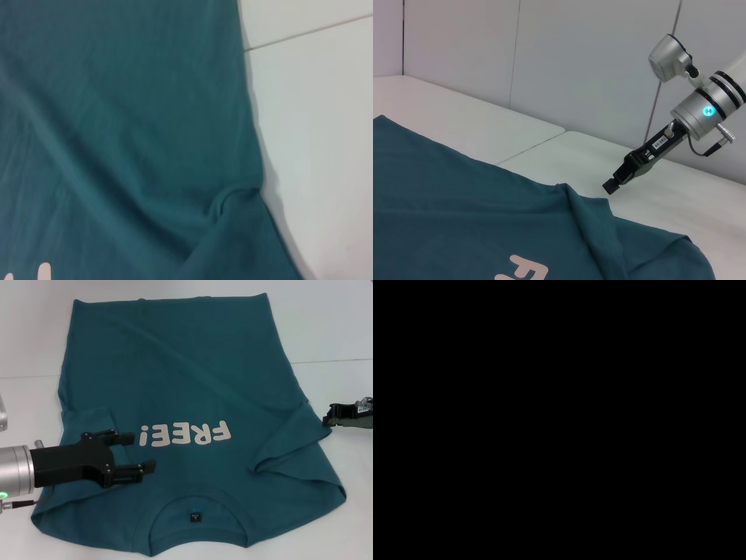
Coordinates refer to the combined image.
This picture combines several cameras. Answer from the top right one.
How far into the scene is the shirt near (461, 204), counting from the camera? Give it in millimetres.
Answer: 478 mm
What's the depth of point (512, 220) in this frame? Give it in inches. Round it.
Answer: 18 in
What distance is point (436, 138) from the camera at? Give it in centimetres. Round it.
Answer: 69 cm
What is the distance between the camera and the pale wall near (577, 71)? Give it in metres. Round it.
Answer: 0.86 m
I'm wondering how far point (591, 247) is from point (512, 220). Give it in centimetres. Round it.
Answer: 10 cm
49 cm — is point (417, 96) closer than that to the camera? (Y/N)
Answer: N
